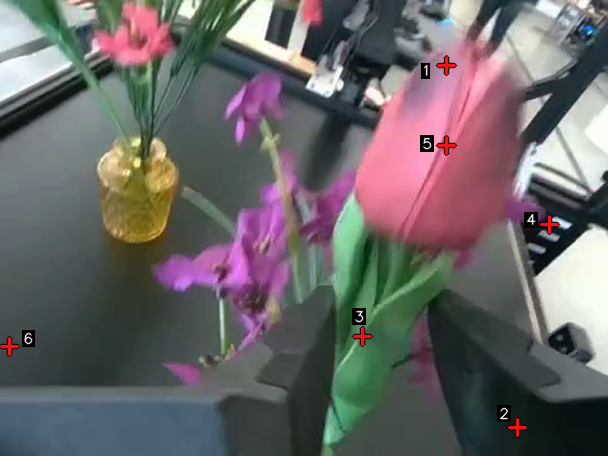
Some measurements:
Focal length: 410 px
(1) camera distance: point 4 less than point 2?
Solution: No
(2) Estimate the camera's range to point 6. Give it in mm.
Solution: 342
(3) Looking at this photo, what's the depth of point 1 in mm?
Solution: 79
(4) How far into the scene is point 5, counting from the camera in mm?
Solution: 78
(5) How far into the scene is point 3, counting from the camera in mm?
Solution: 101
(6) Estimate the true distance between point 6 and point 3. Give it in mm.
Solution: 349
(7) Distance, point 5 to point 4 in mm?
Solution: 937
